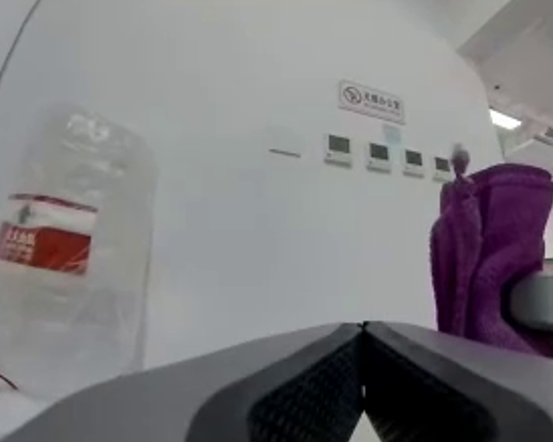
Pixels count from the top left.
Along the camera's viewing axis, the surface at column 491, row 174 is 4.5 inches out.
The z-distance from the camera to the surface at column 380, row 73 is 39.5 inches.
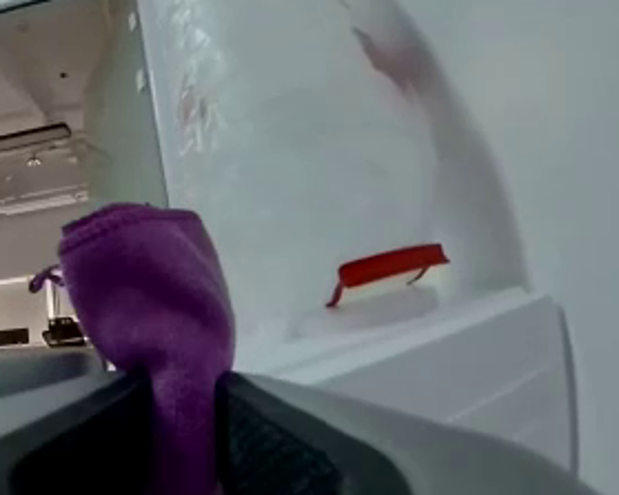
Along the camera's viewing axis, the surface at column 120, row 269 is 3.5 inches out.
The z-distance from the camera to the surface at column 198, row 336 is 3.9 inches.
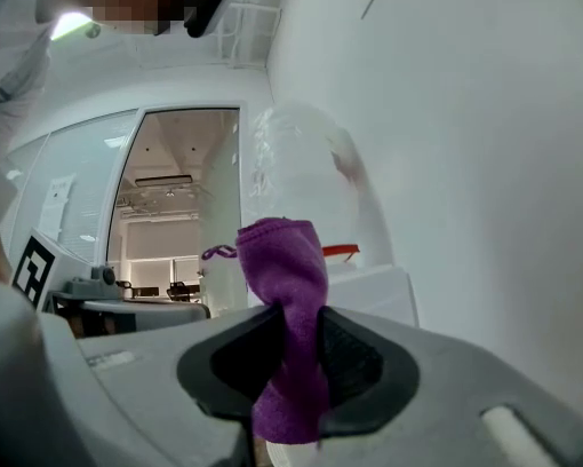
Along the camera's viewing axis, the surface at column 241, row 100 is 53.1 inches out.
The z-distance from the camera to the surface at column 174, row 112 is 48.8 inches.
